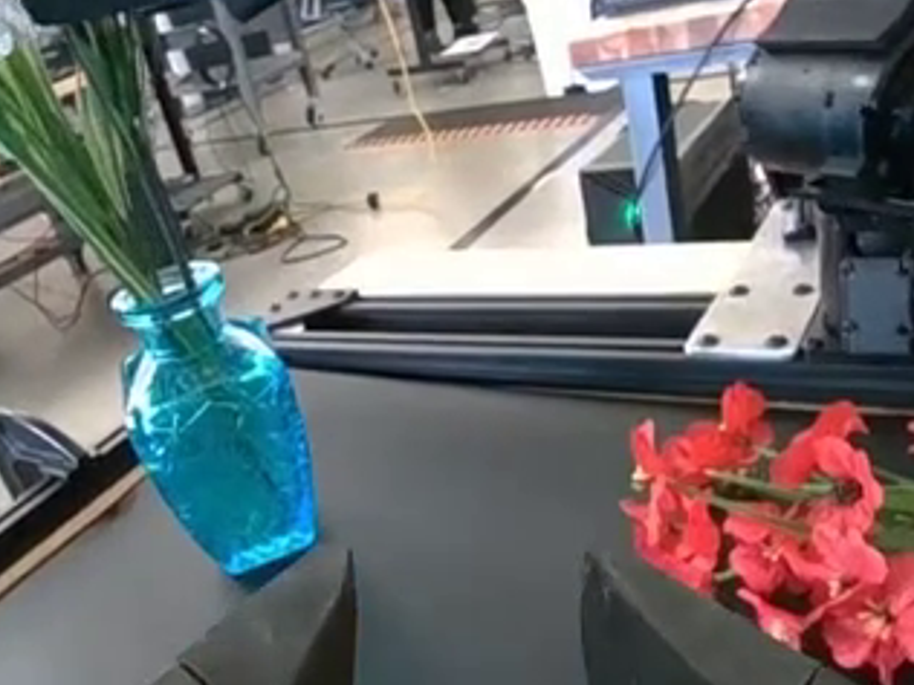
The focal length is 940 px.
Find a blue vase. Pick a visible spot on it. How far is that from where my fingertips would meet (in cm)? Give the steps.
Where the fingertips would meet: pixel (480, 597), depth: about 11.0 cm
Blue vase: pixel (209, 400), depth: about 36.9 cm
Ahead = object depth - fingertip depth = 36.9 - 11.0 = 25.9 cm
Right of the fingertips: about -8.2 cm
Down from the fingertips: about -3.2 cm
Total distance = sqrt(ahead^2 + right^2 + down^2) = sqrt(25.9^2 + (-8.2)^2 + (-3.2)^2) = 27.4 cm
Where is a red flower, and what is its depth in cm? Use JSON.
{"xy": [886, 622], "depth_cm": 25.3}
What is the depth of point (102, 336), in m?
3.425
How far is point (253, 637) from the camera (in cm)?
8.0
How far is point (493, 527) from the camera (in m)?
0.392
